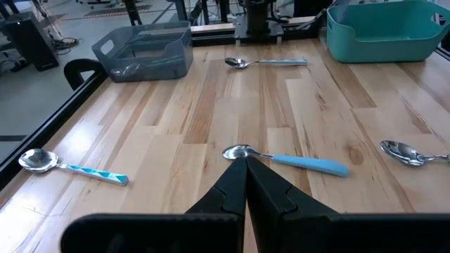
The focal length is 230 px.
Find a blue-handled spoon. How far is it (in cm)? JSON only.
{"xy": [241, 150], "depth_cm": 31.2}
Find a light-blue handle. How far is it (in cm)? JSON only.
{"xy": [327, 166], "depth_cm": 27.4}
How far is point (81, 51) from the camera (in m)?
3.083
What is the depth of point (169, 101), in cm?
43.6
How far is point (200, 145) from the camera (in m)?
0.337
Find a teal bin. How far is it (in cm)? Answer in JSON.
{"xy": [382, 31], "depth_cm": 52.2}
